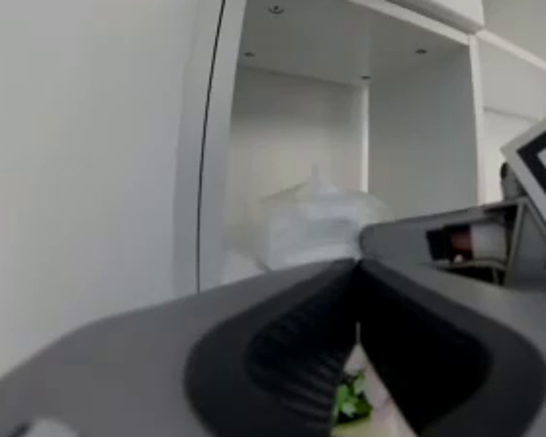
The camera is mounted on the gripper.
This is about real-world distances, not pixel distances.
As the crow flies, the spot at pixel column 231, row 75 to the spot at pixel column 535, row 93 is 61.3 centimeters.
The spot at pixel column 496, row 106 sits 54.5 centimeters from the camera.
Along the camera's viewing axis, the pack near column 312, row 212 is 22.9 centimeters out.
